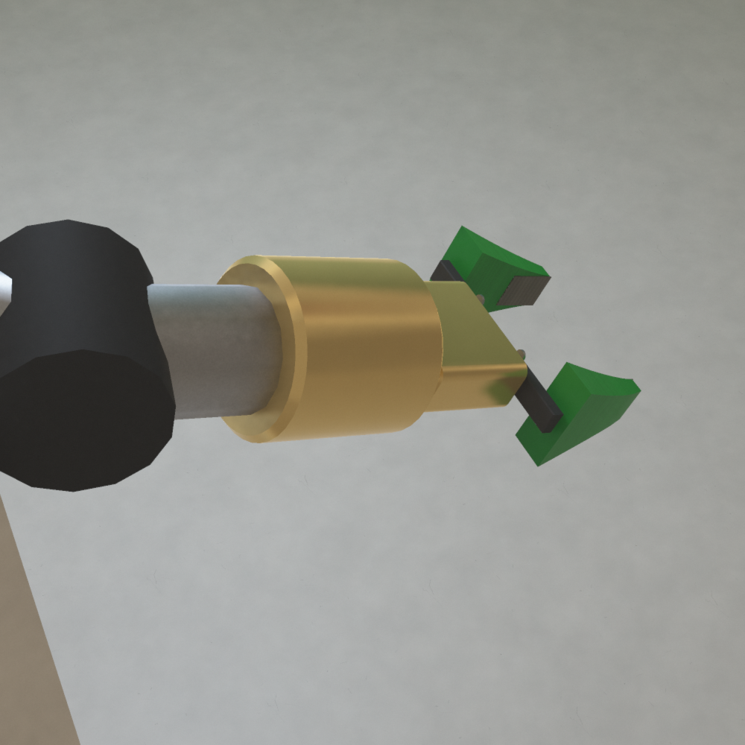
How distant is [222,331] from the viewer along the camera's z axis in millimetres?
453

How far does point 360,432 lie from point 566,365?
93 mm

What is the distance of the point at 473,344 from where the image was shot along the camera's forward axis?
0.533 m

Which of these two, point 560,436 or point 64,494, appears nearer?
point 560,436

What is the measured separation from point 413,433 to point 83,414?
1236 millimetres

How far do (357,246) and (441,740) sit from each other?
2.683ft

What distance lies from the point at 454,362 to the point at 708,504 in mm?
1105

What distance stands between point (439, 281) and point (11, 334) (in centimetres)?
20.6

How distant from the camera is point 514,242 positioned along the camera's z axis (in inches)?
75.60

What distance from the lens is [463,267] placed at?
0.582 m

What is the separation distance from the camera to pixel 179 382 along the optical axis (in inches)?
17.50

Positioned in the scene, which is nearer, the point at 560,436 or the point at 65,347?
the point at 65,347

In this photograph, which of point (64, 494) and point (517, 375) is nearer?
point (517, 375)

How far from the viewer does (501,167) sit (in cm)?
205.9

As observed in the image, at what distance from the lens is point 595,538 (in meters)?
1.515

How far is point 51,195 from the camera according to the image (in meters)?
2.027

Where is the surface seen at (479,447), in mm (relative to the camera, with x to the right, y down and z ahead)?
(132, 92, 1623)

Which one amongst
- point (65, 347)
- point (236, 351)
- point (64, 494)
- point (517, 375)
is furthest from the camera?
point (64, 494)

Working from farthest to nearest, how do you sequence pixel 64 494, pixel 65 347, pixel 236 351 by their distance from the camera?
pixel 64 494 > pixel 236 351 > pixel 65 347

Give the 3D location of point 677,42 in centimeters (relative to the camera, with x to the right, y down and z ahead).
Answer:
(54.1, -58.6, 233.2)

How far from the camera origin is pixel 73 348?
39.9cm

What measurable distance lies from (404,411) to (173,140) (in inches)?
67.32

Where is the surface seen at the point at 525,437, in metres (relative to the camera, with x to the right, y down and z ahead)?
(0.065, 0.028, 0.555)
